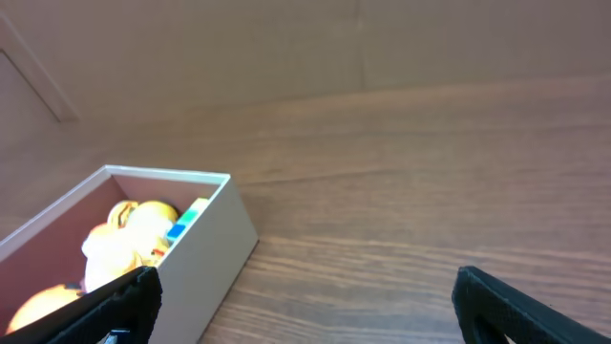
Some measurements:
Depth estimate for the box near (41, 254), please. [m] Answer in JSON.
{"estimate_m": 0.316}

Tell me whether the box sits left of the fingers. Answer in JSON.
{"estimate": true}

